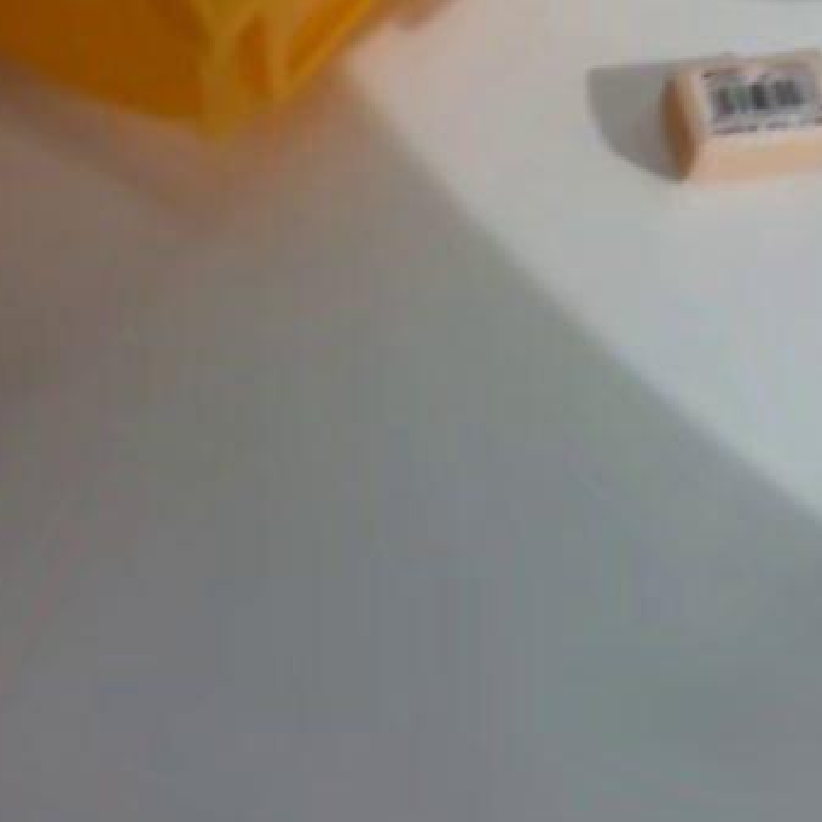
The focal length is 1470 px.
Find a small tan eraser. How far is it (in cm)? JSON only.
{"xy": [743, 117], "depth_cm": 28.7}
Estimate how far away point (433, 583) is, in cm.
25.3
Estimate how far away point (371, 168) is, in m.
0.292
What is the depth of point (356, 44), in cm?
30.6
